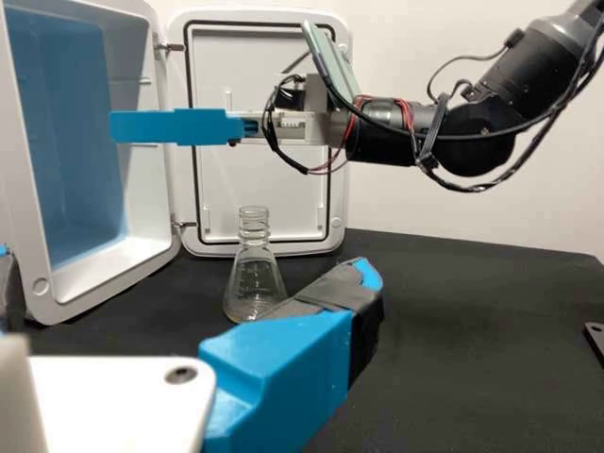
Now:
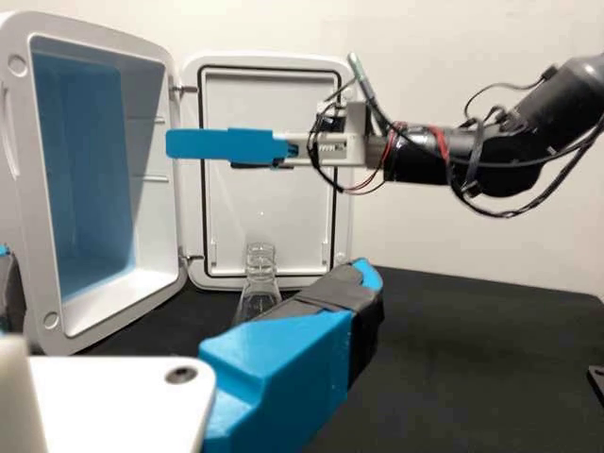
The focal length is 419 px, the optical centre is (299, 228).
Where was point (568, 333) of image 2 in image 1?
[563, 292]
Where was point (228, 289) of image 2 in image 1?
[223, 255]
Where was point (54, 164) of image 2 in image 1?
[38, 130]
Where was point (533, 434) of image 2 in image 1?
[529, 388]
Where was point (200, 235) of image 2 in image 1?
[192, 201]
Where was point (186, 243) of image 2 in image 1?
[178, 210]
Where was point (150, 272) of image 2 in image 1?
[143, 240]
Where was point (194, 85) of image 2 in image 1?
[181, 42]
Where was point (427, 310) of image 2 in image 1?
[423, 272]
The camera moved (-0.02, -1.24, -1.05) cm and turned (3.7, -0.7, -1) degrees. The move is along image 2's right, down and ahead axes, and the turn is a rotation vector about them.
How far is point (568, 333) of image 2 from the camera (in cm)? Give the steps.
Match in image 1: (563, 292)
Lens distortion: small
With the camera's turn undone = (563, 292) rotated by (-3.7, 0.7, 1) degrees = (572, 325)
Shift in y = 325 − 333 = -8 px, too small to triangulate
Depth ≈ 59.2 cm
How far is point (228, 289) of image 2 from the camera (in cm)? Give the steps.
Match in image 1: (223, 255)
Lens distortion: small
With the camera's turn undone = (223, 255) rotated by (-3.7, 0.7, 1) degrees = (227, 281)
Shift in y = 281 − 289 = -8 px, too small to triangulate
Depth ≈ 68.4 cm
